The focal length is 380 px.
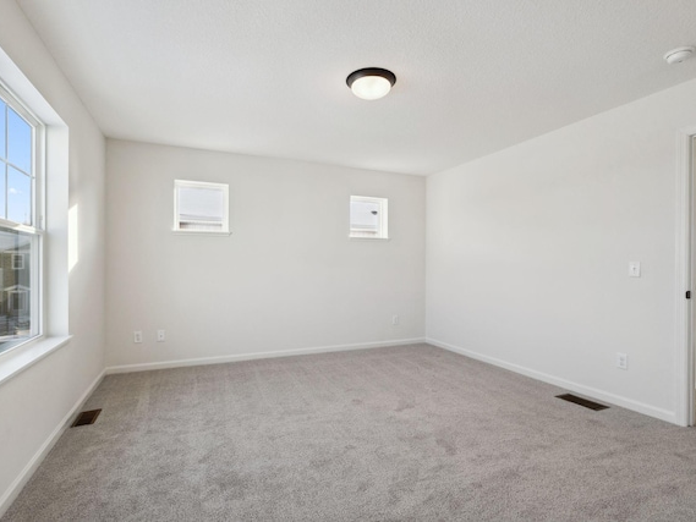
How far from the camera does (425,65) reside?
251 cm

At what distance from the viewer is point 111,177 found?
3981 mm

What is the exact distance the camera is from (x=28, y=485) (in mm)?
1955

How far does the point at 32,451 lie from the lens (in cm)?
209

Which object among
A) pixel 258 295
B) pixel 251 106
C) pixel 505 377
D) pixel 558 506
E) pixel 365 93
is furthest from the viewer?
pixel 258 295

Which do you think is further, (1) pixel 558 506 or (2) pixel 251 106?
(2) pixel 251 106

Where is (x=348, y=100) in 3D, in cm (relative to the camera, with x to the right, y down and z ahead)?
(0, -131, 306)

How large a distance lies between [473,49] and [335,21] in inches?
34.7

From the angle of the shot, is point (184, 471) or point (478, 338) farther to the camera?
point (478, 338)

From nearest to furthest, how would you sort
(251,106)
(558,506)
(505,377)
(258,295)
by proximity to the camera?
(558,506) → (251,106) → (505,377) → (258,295)

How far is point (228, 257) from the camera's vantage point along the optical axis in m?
4.45

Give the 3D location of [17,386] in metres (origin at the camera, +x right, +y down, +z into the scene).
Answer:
(-1.70, 0.65, 1.92)

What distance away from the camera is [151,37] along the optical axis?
2207 millimetres

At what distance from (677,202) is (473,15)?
2101 millimetres

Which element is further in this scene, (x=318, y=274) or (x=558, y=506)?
(x=318, y=274)

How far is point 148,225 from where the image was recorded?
413 cm

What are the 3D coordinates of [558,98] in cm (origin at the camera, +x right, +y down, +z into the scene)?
(166, -129, 298)

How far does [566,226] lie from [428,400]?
83.0 inches

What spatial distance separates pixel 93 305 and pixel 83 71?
201 cm

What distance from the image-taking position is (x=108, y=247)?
397cm

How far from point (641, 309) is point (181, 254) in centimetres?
444

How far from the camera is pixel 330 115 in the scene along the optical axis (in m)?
3.36

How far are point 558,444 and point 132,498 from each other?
2.50m
